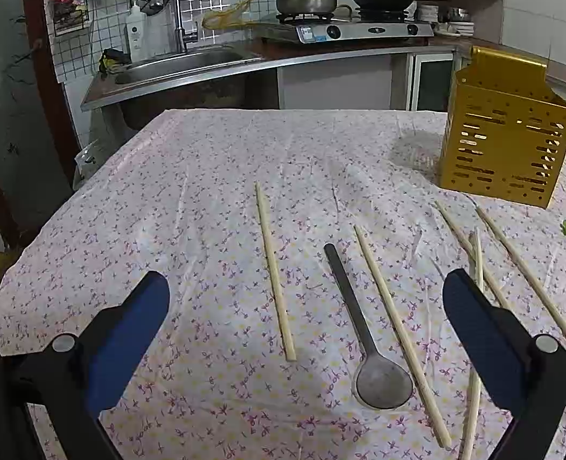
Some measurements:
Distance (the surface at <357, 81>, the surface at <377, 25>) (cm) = 25
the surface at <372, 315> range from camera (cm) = 24
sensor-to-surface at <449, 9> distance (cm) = 148
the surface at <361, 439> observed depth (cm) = 17
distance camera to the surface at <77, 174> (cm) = 116
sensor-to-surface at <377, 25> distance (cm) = 109
